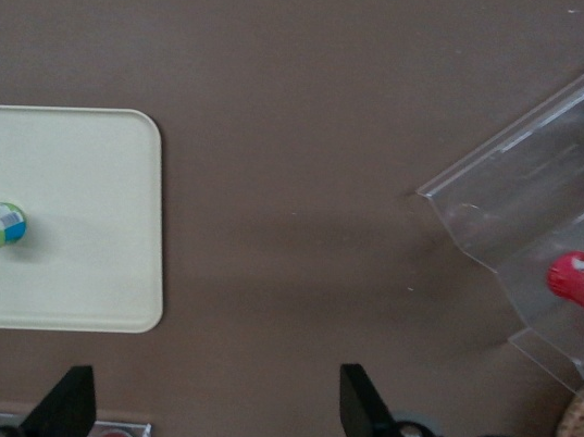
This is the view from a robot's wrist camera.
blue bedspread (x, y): Blue bedspread not found
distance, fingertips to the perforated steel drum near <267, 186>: No perforated steel drum visible
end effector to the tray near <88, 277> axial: 35 cm
